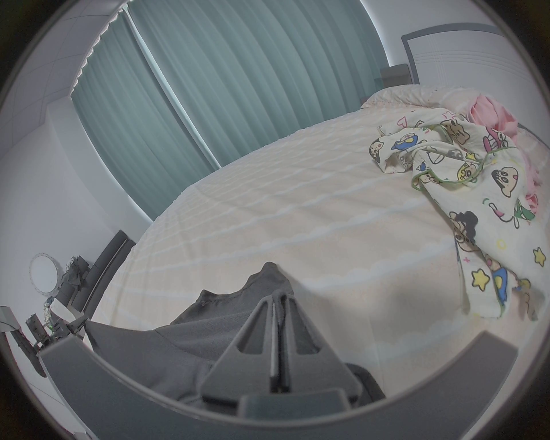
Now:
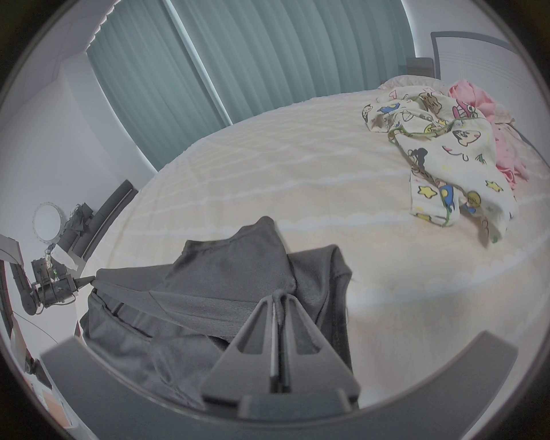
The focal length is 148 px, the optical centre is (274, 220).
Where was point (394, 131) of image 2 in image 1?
[421, 178]
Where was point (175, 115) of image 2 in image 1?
[162, 161]
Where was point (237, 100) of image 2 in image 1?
[222, 141]
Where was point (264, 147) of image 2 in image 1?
[260, 207]
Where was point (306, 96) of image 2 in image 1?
[290, 128]
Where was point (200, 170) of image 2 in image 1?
[189, 237]
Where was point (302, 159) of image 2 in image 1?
[315, 234]
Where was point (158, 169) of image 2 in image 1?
[152, 218]
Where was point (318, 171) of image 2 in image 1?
[343, 258]
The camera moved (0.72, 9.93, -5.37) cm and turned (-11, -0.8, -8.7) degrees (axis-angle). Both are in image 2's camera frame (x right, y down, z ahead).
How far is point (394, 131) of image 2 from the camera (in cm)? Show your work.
In image 1: (421, 178)
Lens distortion: too large to triangulate
Estimated depth ≈ 19.1 cm
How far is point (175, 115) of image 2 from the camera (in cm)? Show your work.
In image 1: (162, 161)
Lens distortion: too large to triangulate
Estimated depth ≈ 123.7 cm
